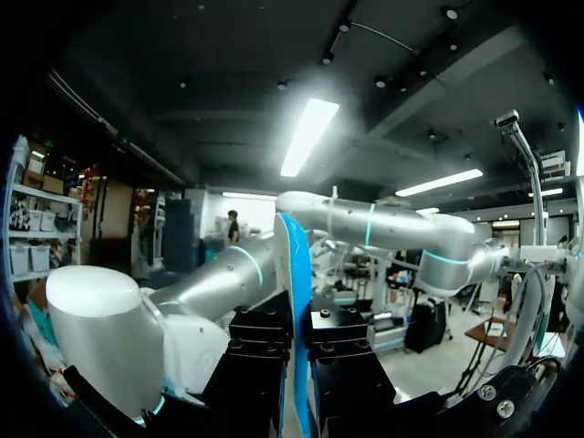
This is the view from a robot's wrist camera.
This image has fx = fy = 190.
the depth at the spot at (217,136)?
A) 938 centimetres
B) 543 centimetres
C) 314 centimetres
C
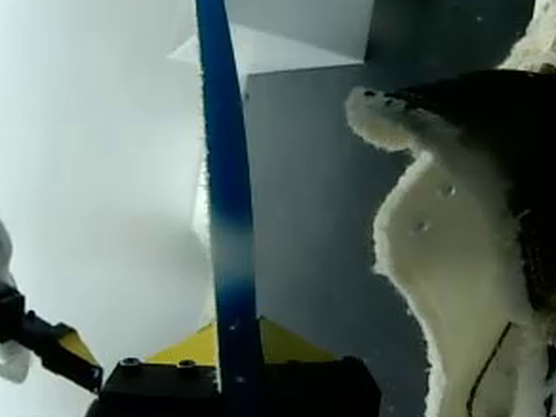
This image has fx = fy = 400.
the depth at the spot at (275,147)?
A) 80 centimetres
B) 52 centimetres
B
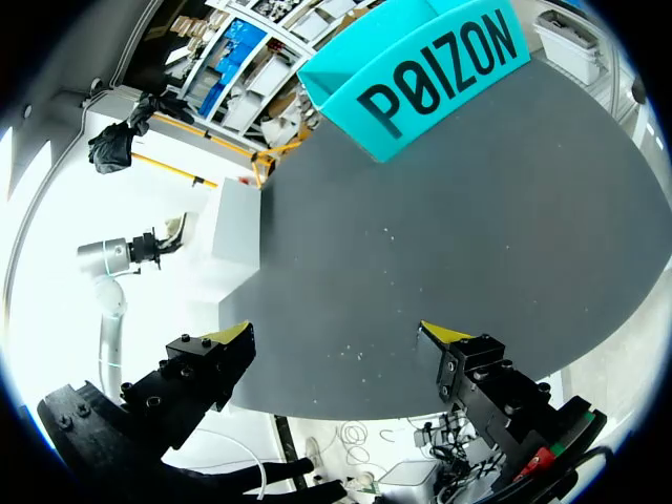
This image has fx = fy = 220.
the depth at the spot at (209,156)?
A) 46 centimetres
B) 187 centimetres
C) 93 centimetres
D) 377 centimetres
B
